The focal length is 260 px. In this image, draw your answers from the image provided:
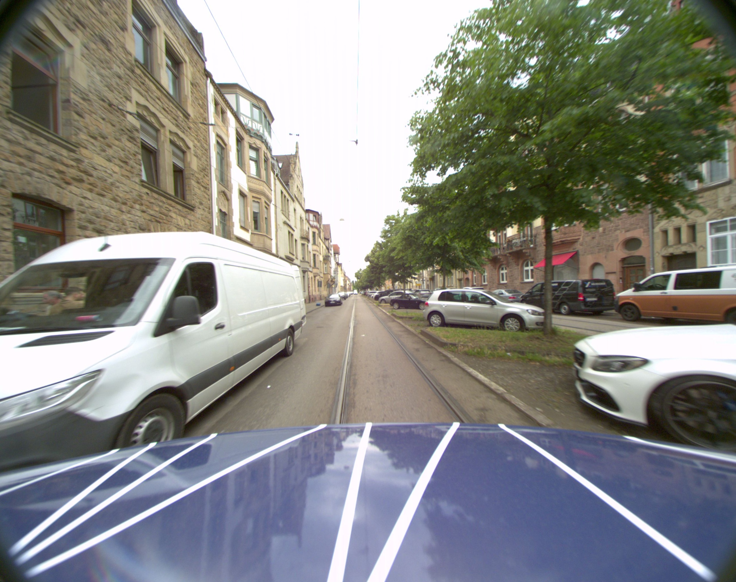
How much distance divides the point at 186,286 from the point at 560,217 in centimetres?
635

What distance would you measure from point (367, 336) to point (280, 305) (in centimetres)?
423

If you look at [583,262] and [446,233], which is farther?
[583,262]

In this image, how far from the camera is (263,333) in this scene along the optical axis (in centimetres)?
488

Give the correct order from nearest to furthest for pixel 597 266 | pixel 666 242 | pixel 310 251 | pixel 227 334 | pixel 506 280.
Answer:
pixel 227 334 → pixel 666 242 → pixel 597 266 → pixel 506 280 → pixel 310 251

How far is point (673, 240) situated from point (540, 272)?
9152 millimetres

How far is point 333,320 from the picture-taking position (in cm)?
1540

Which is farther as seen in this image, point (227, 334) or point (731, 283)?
point (731, 283)

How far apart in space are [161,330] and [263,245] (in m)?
16.0

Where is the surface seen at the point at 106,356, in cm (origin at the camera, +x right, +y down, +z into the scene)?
(-210, 50, 207)

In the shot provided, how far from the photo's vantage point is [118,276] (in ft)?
8.72

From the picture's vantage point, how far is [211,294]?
344 cm

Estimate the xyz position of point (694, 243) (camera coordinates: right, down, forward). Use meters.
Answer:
(14.70, -2.26, 11.71)

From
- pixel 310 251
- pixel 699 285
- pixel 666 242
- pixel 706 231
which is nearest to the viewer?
pixel 699 285

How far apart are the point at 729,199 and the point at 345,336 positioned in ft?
54.0

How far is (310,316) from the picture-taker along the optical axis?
63.6 feet

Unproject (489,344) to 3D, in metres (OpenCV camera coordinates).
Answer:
(3.35, 1.40, 7.20)

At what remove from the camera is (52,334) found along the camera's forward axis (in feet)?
7.52

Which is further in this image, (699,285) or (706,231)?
(706,231)

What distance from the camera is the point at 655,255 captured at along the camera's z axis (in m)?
13.2

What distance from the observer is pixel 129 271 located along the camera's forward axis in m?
2.75

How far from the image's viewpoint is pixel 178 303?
279cm

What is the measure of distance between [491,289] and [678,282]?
68.5ft
